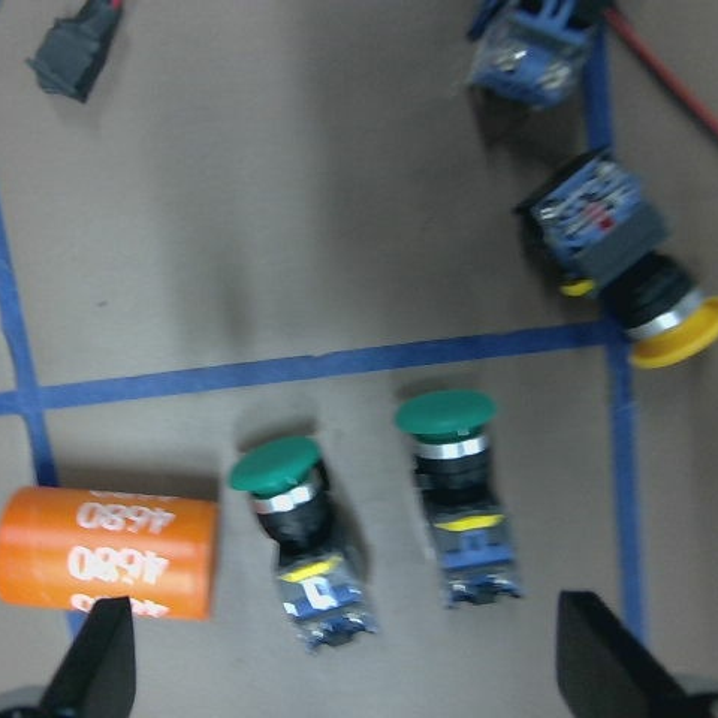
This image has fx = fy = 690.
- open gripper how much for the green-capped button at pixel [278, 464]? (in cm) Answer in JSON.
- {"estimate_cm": 3.6}
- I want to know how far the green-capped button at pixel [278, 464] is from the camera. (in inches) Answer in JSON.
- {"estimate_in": 10.4}
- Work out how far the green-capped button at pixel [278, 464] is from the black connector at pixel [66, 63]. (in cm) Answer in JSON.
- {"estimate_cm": 16.7}
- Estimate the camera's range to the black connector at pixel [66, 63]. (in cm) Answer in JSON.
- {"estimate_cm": 25.2}
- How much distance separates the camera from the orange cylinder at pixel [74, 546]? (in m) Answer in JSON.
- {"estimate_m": 0.257}
